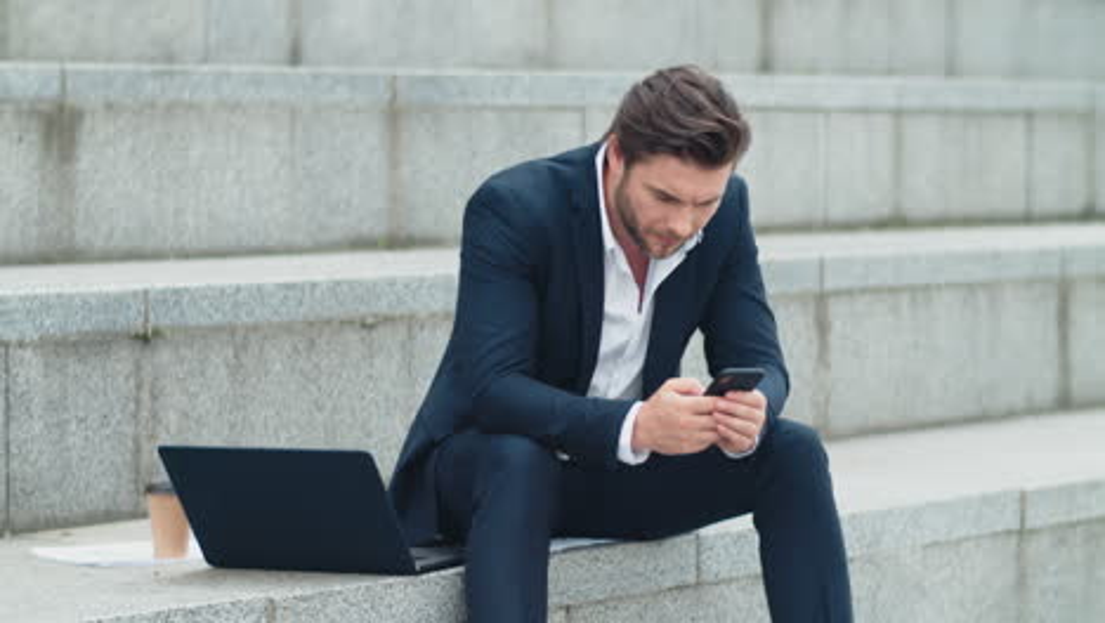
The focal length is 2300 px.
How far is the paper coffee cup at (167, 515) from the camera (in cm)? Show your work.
Edges: (162, 480), (174, 559)
Physical size: about 18.1 cm
Apparent size = sqrt((174 - 162)^2 + (559 - 480)^2) = 80 px
Distance = focal length * physical size / apparent size = 2300 * 18.1 / 80 = 520.4 cm
